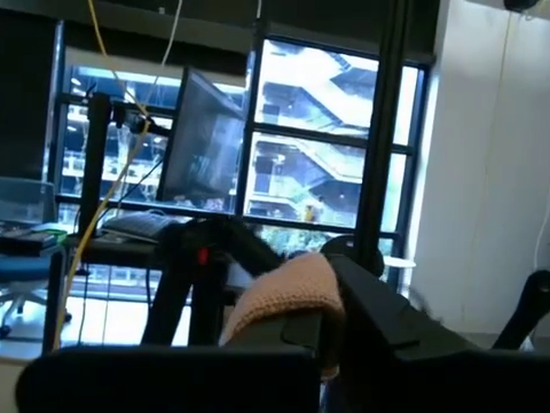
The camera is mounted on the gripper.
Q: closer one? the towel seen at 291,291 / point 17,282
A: the towel seen at 291,291
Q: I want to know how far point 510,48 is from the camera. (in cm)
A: about 244.2 centimeters
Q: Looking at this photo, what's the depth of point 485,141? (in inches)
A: about 97.5 inches
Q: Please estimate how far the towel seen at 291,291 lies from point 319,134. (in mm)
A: about 2749 millimeters
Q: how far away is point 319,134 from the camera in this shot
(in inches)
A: about 108.3 inches
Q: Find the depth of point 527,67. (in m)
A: about 2.447 meters
